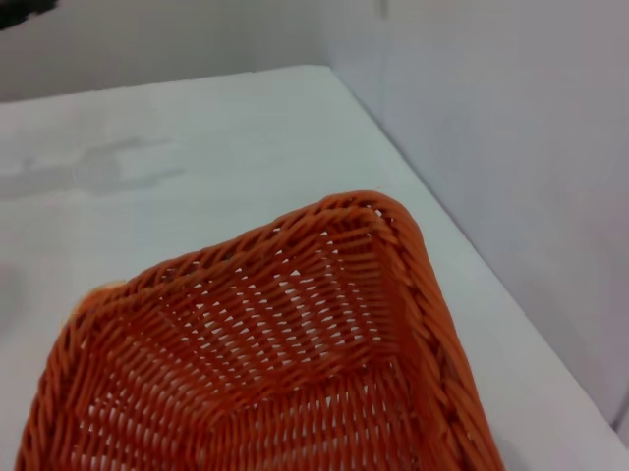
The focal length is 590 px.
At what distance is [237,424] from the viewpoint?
0.384m

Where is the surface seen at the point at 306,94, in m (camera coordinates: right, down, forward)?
(-0.019, -0.184, 0.769)

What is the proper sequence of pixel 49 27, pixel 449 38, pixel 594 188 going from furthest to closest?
pixel 49 27 → pixel 449 38 → pixel 594 188

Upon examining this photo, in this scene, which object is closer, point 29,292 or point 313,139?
point 29,292

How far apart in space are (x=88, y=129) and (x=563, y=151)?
0.552 metres

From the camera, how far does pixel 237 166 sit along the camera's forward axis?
637 mm

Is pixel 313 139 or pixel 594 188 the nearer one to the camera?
pixel 594 188

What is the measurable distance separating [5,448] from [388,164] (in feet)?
1.396

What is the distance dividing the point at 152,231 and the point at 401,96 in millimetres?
277

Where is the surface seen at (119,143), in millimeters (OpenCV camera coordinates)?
(-230, -106, 682)

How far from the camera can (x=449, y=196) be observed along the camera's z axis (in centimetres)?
54.1

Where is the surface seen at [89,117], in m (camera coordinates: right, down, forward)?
(-0.283, -0.147, 0.736)

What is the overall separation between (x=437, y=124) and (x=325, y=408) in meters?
0.281

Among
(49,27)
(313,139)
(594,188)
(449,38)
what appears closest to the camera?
(594,188)

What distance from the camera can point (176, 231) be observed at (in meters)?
0.550

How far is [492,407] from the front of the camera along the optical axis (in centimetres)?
38.9

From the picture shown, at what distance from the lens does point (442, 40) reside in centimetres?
49.1

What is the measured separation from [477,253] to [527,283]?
73 mm

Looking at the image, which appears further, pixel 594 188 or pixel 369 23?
pixel 369 23

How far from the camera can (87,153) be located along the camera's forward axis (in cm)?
66.7

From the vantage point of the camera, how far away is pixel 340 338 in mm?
379

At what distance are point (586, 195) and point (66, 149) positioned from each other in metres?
0.550

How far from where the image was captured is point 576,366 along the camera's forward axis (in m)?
0.407
